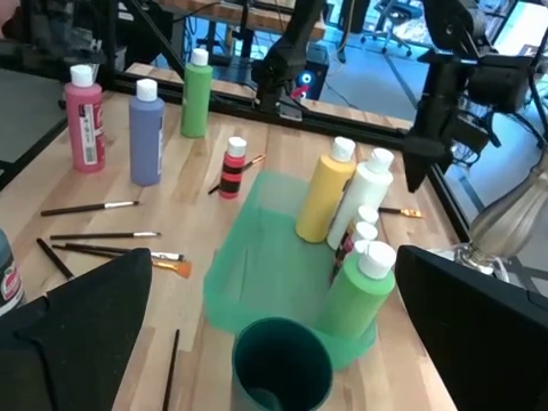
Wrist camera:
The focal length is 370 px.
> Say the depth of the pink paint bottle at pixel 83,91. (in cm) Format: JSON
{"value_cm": 51.3}
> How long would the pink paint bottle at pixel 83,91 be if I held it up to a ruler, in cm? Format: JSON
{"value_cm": 16.2}
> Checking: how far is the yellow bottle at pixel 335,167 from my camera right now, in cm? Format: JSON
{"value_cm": 47.3}
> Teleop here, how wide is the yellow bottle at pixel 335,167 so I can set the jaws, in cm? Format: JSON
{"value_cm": 4.4}
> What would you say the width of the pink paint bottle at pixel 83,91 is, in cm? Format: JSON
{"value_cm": 4.6}
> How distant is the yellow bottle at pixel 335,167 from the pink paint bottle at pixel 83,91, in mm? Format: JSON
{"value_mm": 359}
